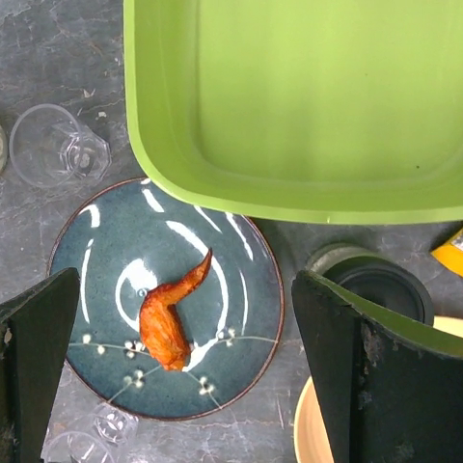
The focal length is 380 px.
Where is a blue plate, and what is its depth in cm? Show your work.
Position in the image: (134, 238)
Edges: (50, 261), (275, 349)
Span in pixels = √((275 - 50)² + (349 - 261)²) = 242 px
Real span ≈ 21.1 cm
Distance = focal length × real span / span in pixels = 380 × 21.1 / 242 = 33.1 cm
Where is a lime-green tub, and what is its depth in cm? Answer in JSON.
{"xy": [336, 111], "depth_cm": 30.5}
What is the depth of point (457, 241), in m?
0.280
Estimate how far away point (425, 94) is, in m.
0.290
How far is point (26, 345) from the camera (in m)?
0.102
